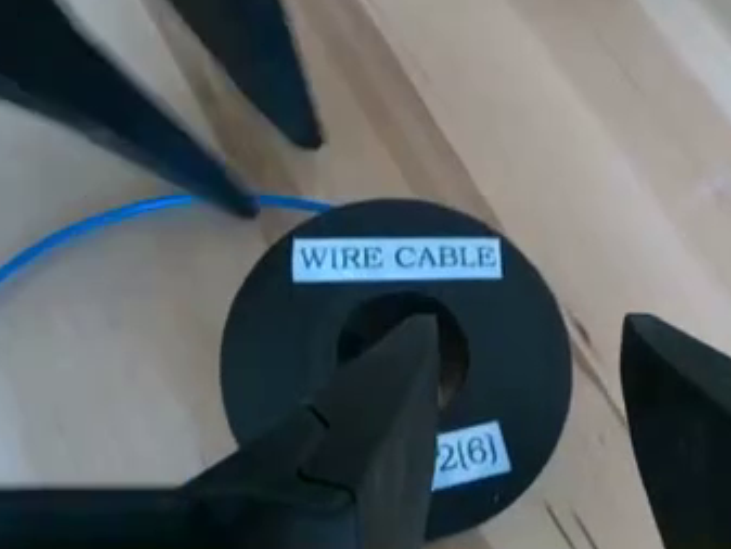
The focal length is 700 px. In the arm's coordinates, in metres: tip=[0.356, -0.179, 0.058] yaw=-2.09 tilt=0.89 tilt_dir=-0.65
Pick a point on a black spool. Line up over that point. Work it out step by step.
Black spool: at (517, 330)
Spot straight below the gripper: (512, 380)
Gap right in the picture ≈ 0.001 m
Gap up in the picture ≈ 0.010 m
Picture right, in the arm's axes = (cos(yaw), sin(yaw)) = (cos(-2.09), sin(-2.09)) = (-0.496, -0.868)
Picture up, in the arm's axes = (-sin(yaw), cos(yaw)) = (0.868, -0.496)
Move = gap right * picture right + gap up * picture up = 0.001 * (-0.496, -0.868) + 0.010 * (0.868, -0.496) = (0.008, -0.006) m
New position = tip + move = (0.356, -0.179) + (0.008, -0.006) = (0.364, -0.185) m
Length of the move = sqrt(0.008^2 + (-0.006)^2) = 0.010 m
Already lined up (within 0.02 m)? 0.010 < 0.02, so yes
